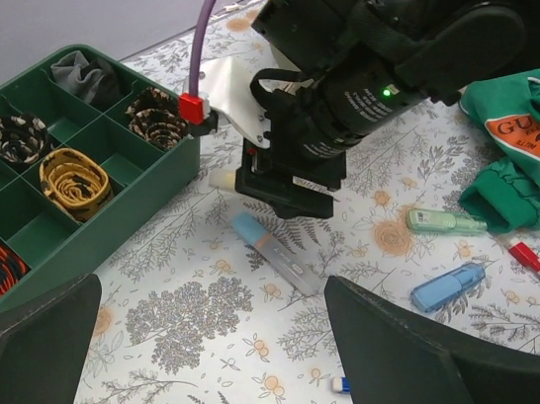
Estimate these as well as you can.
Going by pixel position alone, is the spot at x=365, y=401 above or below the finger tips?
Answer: In the frame, the spot at x=365, y=401 is below the finger tips.
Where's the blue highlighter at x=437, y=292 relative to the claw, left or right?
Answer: Right, that's it.
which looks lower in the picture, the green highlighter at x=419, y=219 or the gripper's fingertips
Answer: In the picture, the gripper's fingertips appear lower than the green highlighter at x=419, y=219.
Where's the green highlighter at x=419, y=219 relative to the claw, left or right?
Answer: Right, that's it.
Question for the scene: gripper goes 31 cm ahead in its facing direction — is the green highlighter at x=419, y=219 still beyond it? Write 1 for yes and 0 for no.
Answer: 0
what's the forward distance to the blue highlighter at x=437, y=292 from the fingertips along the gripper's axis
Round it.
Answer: Looks like 12 cm.
